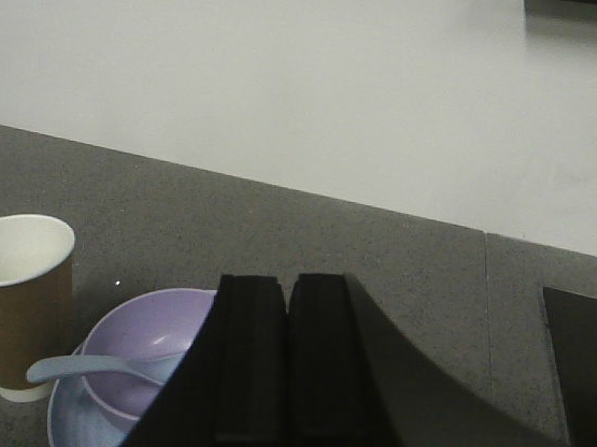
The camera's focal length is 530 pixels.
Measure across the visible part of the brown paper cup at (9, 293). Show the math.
True span ≈ 14.4 cm
Opposite edges: (9, 216), (9, 399)
Span in pixels = 399 − 216 = 183 px
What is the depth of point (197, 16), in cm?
71.3
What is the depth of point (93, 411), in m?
0.413
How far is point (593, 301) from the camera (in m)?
0.591
